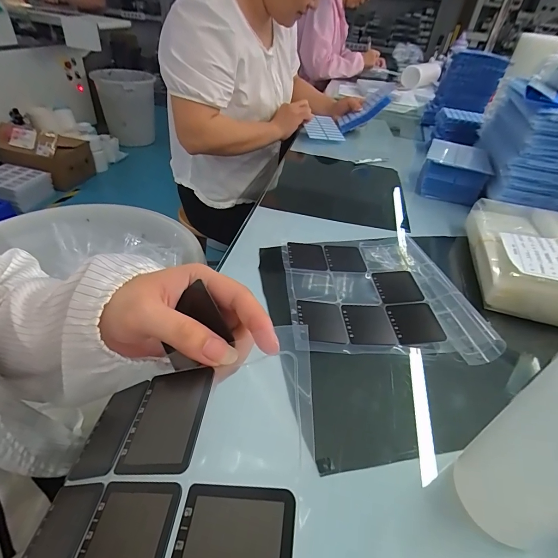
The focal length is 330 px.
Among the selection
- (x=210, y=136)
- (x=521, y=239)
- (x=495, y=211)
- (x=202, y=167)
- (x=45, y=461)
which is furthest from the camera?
(x=202, y=167)

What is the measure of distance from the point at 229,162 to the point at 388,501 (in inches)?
31.62

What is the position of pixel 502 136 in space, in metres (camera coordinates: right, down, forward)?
(0.465, -0.296, 0.696)

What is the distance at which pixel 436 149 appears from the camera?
2.207ft

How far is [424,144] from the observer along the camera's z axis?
0.90 metres

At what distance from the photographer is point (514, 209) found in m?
0.51

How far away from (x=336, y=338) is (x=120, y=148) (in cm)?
250.0

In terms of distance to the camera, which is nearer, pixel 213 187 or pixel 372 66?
pixel 213 187

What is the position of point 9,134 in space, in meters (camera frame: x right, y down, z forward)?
(-1.437, -0.774, 1.788)

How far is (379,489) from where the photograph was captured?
33.8 centimetres

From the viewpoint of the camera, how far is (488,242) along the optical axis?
0.45m

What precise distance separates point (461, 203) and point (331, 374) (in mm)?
476

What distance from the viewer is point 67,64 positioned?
212.5cm

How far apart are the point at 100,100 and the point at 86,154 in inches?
19.70

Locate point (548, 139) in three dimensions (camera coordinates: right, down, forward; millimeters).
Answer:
(379, -196, 470)

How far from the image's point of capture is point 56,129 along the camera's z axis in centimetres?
193.1

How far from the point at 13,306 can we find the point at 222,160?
2.284 ft

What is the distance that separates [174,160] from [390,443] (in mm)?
846

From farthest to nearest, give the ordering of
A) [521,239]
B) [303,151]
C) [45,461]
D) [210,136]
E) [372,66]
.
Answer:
[372,66], [303,151], [210,136], [521,239], [45,461]

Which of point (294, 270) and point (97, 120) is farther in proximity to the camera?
point (97, 120)

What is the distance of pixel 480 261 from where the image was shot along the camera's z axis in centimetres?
44.9

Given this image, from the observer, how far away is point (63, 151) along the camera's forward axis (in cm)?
190.7

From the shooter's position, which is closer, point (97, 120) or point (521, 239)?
point (521, 239)
